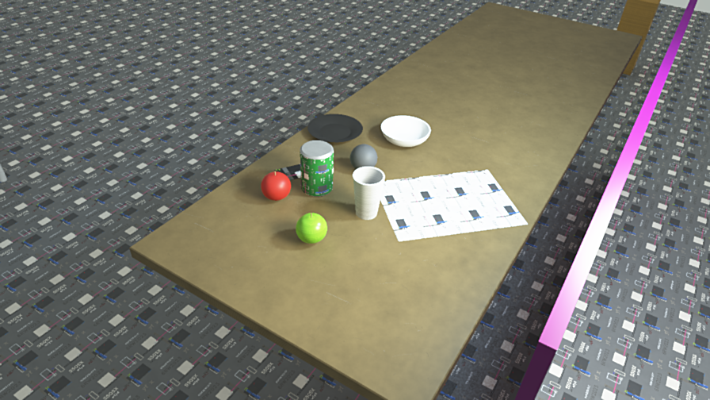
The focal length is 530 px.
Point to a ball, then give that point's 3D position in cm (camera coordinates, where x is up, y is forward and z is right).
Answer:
(363, 156), at (10.2, 124.7, 2.0)

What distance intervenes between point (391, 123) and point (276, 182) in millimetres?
428

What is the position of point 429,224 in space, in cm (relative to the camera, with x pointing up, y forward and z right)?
(-5.3, 114.8, 16.1)

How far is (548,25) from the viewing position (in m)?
2.165

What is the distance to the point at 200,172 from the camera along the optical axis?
2.358m

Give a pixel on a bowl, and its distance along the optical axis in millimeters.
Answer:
[405, 131], 1441 millimeters

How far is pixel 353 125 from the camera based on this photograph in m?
1.446

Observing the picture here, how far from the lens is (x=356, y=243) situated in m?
1.091

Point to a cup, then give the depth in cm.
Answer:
[368,192], 109.5 cm

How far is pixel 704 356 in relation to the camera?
1689mm

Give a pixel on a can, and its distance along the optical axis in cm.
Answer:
(316,168), 115.4 cm

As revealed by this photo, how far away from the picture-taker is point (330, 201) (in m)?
1.197

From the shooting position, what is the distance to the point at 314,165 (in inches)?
45.23

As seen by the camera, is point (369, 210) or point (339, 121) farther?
point (339, 121)

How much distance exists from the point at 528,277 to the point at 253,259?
1.231 metres

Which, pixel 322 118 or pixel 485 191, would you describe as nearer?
pixel 485 191

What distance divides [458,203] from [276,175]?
1.365 feet

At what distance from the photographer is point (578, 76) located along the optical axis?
1.781 metres

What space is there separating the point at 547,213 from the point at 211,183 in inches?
56.85

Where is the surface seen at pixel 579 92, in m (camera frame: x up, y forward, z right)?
(0.343, 1.686, 0.717)
